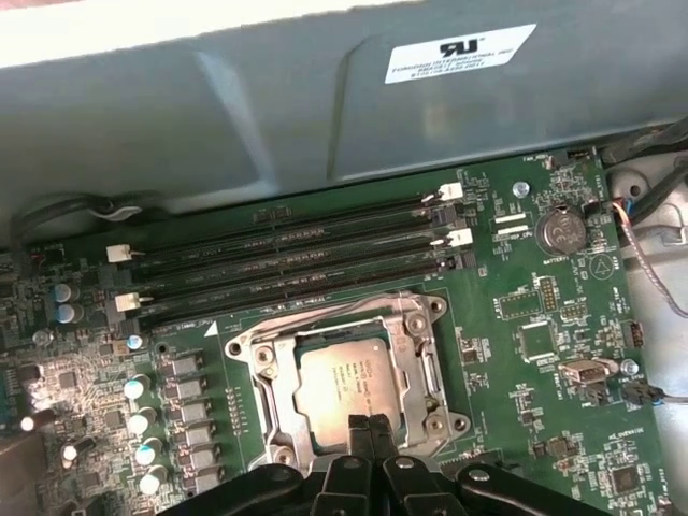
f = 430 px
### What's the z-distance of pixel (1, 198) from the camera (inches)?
5.3 in

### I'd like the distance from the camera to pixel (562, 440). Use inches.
7.8 in

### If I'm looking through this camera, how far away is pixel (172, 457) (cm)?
18.7 cm

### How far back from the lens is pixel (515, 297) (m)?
0.201 m

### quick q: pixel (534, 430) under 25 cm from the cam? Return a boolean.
true

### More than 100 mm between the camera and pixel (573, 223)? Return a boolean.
true

